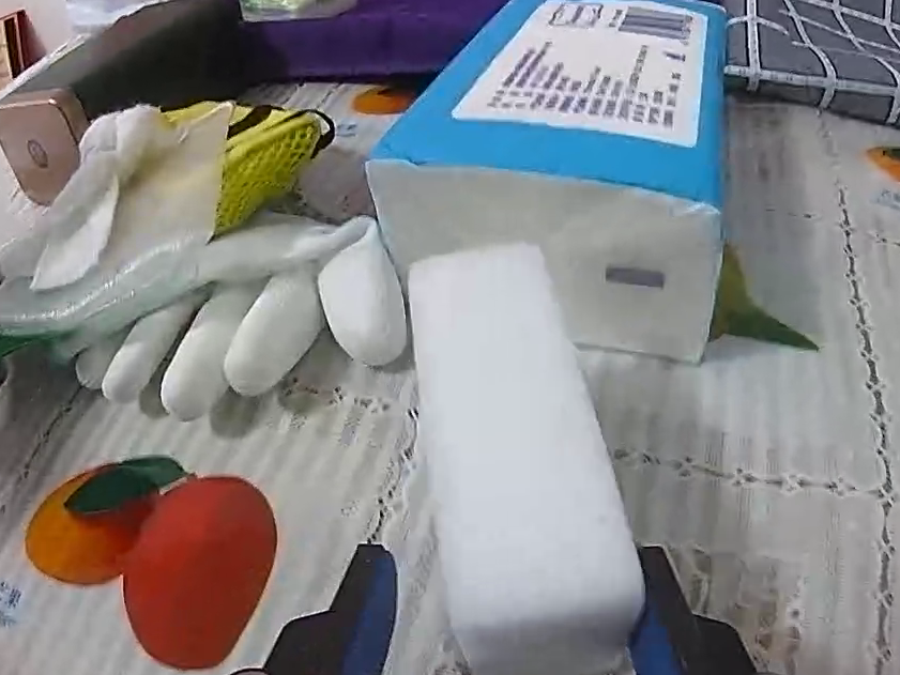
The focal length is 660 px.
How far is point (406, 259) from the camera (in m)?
0.177
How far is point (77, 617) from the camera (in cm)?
13.8
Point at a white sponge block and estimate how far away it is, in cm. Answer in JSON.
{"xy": [534, 539], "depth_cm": 10.5}
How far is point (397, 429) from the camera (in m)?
0.173
